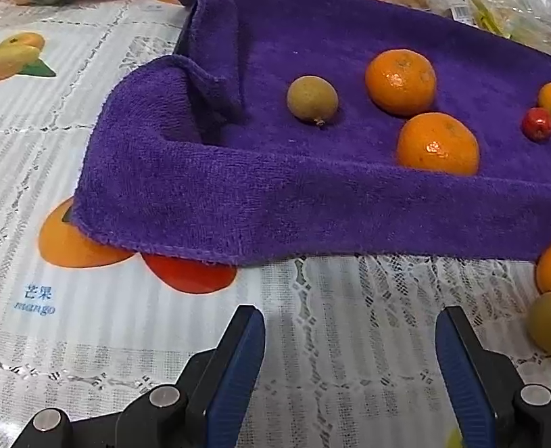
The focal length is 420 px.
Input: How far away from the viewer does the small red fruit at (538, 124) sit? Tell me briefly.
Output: 9.3 inches.
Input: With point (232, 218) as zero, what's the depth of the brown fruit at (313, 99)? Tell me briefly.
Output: About 2.3 inches further away.
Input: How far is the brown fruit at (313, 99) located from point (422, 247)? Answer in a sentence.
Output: I'd say 3.5 inches.
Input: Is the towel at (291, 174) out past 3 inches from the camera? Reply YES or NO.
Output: YES
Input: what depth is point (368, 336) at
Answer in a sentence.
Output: It's 5.6 inches away.
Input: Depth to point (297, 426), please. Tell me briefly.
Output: 4.6 inches from the camera.
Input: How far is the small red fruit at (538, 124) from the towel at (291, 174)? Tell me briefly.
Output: Around 8.1 inches, point to point.
